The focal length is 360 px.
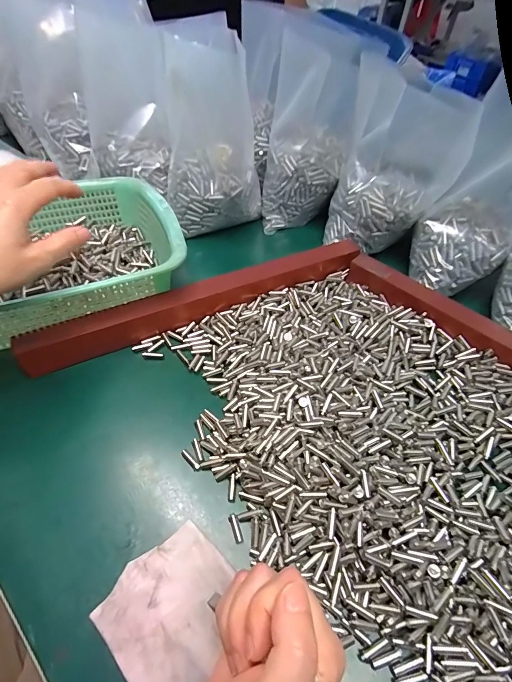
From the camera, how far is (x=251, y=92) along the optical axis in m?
0.530

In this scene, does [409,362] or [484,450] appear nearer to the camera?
[484,450]

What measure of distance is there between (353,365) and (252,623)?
0.795 feet

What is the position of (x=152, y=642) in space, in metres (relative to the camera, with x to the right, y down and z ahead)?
(-0.067, 0.194, 0.227)

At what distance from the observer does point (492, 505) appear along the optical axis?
0.283m

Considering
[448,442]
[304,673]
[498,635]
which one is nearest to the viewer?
[304,673]

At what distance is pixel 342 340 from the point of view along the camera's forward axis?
1.264 feet

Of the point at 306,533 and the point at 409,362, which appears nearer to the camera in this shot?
the point at 306,533

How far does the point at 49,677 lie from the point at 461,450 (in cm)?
34.1

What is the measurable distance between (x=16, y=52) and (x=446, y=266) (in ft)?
2.352

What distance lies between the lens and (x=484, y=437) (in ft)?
1.058

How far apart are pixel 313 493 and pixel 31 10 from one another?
2.381 feet

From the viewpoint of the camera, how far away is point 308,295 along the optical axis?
438 mm

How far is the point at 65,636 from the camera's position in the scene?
0.229 metres

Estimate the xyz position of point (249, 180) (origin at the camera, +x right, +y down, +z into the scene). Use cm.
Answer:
(-0.9, -21.8, 48.8)

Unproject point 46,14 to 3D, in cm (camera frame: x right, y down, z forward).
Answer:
(-29.5, -46.1, 51.3)

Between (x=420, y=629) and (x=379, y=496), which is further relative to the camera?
(x=379, y=496)

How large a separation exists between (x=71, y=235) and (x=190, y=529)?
25.8cm

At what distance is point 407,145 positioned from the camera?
0.429 meters

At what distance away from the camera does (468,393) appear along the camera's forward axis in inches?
13.92

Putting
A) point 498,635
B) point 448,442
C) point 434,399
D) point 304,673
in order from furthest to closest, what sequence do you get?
1. point 434,399
2. point 448,442
3. point 498,635
4. point 304,673

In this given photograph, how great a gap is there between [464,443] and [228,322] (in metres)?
0.264

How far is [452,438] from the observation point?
1.046 ft
